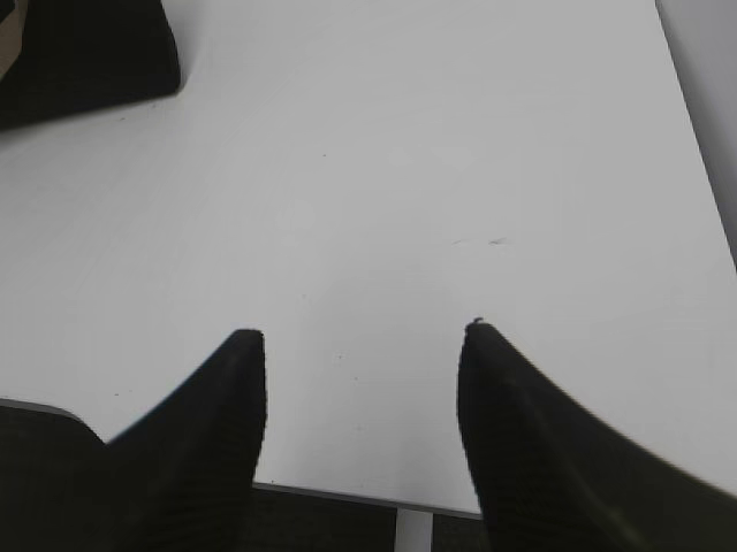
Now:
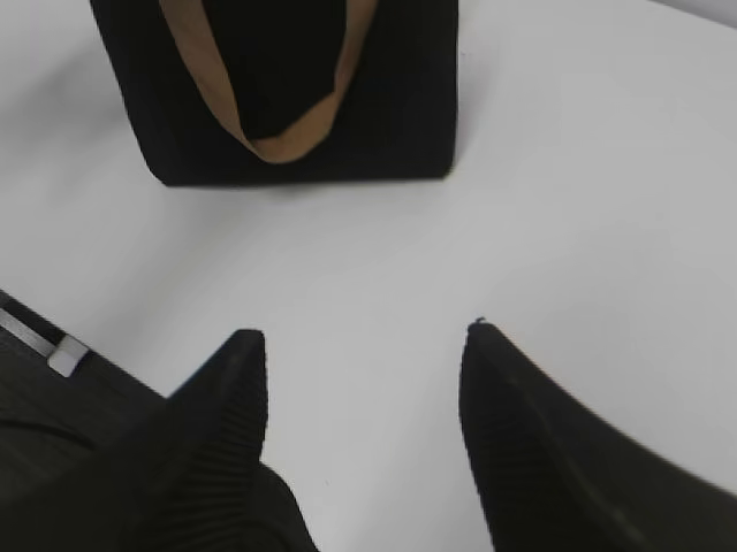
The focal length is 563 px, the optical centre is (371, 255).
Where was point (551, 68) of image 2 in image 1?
out of view
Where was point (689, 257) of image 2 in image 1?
[421, 106]
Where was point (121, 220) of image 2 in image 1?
out of view
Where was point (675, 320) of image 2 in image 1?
[423, 157]
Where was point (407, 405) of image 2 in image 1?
[199, 295]
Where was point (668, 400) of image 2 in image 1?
[434, 220]
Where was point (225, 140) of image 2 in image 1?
out of view
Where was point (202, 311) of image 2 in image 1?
out of view
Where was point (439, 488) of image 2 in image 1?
hidden
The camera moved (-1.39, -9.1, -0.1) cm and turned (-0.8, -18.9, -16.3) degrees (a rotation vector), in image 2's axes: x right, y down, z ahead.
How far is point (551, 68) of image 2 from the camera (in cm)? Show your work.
In image 1: out of view, so can't triangulate
Estimated depth: about 51.7 cm
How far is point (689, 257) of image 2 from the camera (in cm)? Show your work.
In image 1: (421, 106)
Lens distortion: small
Without the rotation = (421, 106) rotated by (0.8, 18.9, 16.3) degrees = (667, 132)
Shift in y = 132 - 257 = -125 px
Pixels from centre = 132 - 255 = -123 px
Depth = (focal length * move down - pixels from centre * move ahead) / shift = (563 * (-9.1) - (-123) * (-0.1)) / (-125) = (-5123.3 - 12.3) / (-125) = -5135.6 / (-125) = 41.1 cm
